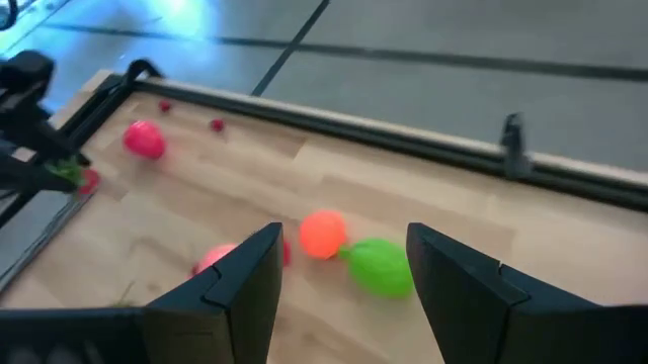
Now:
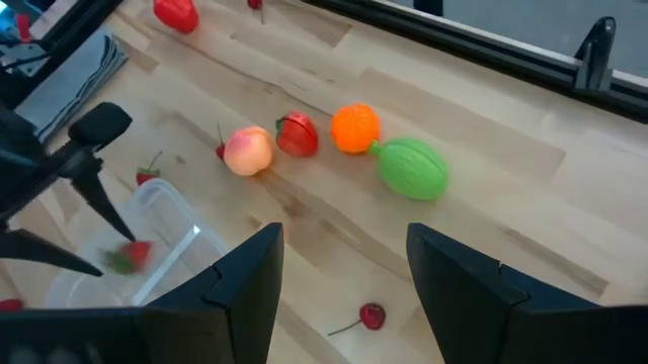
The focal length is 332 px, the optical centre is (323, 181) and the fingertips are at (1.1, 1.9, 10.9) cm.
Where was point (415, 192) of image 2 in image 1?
[388, 291]
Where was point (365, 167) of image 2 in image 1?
[337, 271]
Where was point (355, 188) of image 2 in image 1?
[332, 294]
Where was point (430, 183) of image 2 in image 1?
[400, 281]
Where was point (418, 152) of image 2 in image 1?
[384, 251]
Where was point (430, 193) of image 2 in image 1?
[402, 291]
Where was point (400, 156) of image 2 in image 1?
[368, 257]
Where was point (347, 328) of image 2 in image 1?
out of view
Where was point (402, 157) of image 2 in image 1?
[370, 258]
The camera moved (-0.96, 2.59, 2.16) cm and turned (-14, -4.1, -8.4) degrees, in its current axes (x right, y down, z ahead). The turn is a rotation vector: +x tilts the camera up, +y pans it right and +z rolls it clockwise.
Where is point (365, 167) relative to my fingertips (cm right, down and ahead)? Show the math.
Match in image 1: (337, 271)
Lens distortion: small
With the camera's turn undone = (337, 271) rotated by (14, 4.1, 8.4) degrees = (353, 191)
Shift in y = 191 - 167 = 24 px
Pixels from centre = 191 - 181 = 10 px
Depth = (focal length * move down - pixels from centre * move ahead) / shift = (332 * 2.59 - 10 * 2.16) / 24 = (859.88 - 21.6) / 24 = 838.28 / 24 = 34.9 cm
Right of the camera = (x - centre x) * depth / focal length = (365 - 323) * 34.9 / 332 = 4.4 cm
Down from the camera = (y - centre y) * depth / focal length = (167 - 181) * 34.9 / 332 = -1.5 cm
From the fingertips = (right, down, depth) - fingertips = (4.4, -1.5, 34.9) - (1.1, 1.9, 10.9) = (3.3, -3.4, 24.0) cm
Would closing now pinch that exact spot? no
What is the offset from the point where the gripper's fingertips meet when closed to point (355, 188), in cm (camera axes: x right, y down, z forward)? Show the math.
Match in image 1: (332, 294)
Lens distortion: small
With the camera's turn undone = (332, 294) rotated by (14, 4.1, 8.4) degrees = (345, 211)
Shift in y = 211 - 188 = 23 px
Pixels from centre = 211 - 181 = 30 px
Depth = (focal length * move down - pixels from centre * move ahead) / shift = (332 * 2.59 - 30 * 2.16) / 23 = (859.88 - 64.8) / 23 = 795.08 / 23 = 34.6 cm
Right of the camera = (x - centre x) * depth / focal length = (355 - 323) * 34.6 / 332 = 3.3 cm
Down from the camera = (y - centre y) * depth / focal length = (188 - 181) * 34.6 / 332 = 0.7 cm
From the fingertips = (right, down, depth) - fingertips = (3.3, 0.7, 34.6) - (1.1, 1.9, 10.9) = (2.2, -1.2, 23.7) cm
Would closing now pinch that exact spot? no
